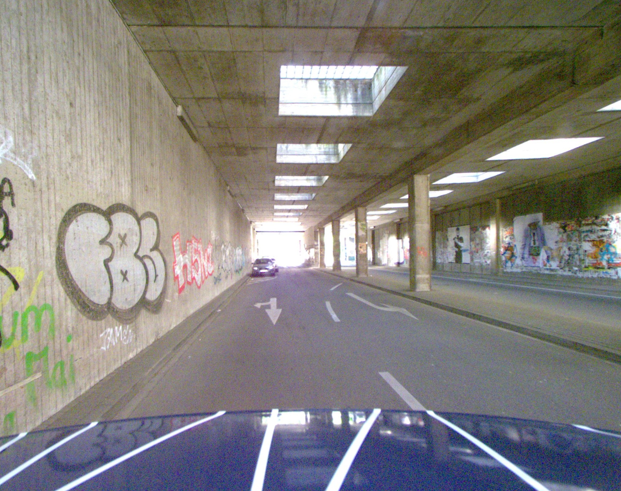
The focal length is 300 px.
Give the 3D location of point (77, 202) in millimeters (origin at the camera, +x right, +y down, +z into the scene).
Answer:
(-2596, -481, 3064)

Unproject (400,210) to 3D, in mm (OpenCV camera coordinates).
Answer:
(6935, -2709, 25384)

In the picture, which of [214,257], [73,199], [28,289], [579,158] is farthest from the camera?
[579,158]

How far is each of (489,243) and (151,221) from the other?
20410mm

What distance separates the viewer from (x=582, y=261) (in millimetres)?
14501

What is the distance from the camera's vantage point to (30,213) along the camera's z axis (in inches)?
94.4

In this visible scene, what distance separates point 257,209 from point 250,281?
5561mm

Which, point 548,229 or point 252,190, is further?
point 548,229

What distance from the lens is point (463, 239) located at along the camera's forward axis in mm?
22815

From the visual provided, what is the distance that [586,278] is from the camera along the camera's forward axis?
14355 millimetres

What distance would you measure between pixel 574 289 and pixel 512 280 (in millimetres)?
3774

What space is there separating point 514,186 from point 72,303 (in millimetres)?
19868

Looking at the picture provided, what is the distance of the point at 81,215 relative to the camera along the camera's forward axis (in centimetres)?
310

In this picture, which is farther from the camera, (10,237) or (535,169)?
(535,169)

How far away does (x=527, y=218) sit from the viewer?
17.4m

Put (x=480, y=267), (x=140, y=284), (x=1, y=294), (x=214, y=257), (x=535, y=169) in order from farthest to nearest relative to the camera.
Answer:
(x=480, y=267), (x=535, y=169), (x=214, y=257), (x=140, y=284), (x=1, y=294)

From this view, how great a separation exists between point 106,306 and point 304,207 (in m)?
19.5

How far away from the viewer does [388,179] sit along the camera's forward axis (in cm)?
1338

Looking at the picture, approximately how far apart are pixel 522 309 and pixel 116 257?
975 centimetres

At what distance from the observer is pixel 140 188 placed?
4622 mm

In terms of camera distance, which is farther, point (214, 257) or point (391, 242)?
point (391, 242)

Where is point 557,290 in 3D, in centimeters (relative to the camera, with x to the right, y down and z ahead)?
(973, 186, 1337)

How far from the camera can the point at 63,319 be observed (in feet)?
8.97
